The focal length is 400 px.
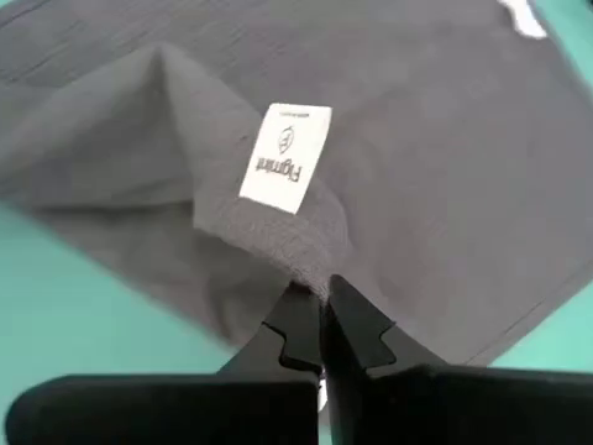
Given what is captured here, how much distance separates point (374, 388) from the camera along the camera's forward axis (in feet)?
0.190

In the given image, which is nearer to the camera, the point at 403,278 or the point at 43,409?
the point at 43,409

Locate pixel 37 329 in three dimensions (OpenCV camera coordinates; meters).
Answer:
(-0.200, 0.083, 0.294)

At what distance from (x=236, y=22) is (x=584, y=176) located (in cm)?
33.7

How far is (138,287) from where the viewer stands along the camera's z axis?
0.308m

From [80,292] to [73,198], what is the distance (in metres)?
0.074

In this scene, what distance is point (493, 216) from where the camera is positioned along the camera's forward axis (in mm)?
355

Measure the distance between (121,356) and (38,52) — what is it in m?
0.247

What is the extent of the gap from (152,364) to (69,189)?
0.148m

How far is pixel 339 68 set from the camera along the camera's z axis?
13.55 inches

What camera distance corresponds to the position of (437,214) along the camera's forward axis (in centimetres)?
34.6

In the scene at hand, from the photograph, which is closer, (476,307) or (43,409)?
(43,409)

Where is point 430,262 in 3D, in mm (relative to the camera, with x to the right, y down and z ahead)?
(111, 33, 341)

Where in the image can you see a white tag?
[288, 156]

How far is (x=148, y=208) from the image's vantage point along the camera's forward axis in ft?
0.990

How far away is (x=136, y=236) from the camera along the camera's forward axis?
0.306m

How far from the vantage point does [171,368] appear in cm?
30.5
